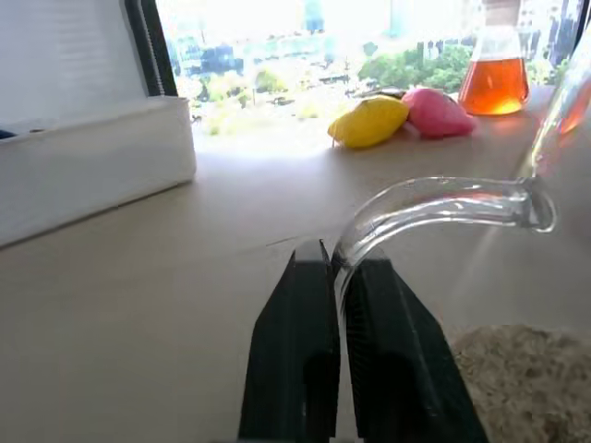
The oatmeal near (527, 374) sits 0.117 meters from the camera.
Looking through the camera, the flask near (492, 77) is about 0.514 meters away.
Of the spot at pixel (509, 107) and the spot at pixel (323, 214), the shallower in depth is the spot at pixel (323, 214).
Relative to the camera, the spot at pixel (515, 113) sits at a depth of 0.548 meters.
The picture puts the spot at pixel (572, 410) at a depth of 0.106 meters.
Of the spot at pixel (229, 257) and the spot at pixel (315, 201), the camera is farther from the spot at pixel (315, 201).
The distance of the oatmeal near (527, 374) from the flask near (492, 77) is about 0.517 meters.
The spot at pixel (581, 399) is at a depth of 0.109 meters.
